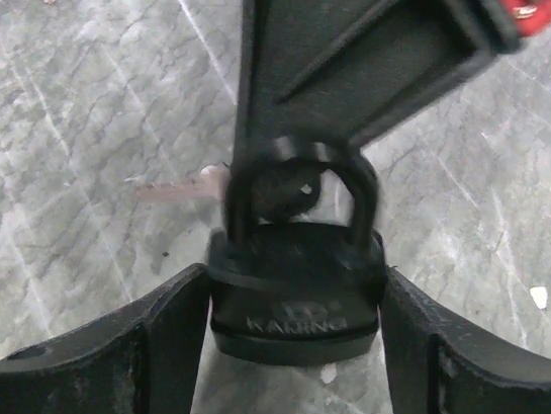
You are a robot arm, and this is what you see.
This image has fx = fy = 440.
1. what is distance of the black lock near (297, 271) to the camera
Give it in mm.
Roughly 126 mm.
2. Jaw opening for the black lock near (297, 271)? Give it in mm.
I'd put it at 54 mm.
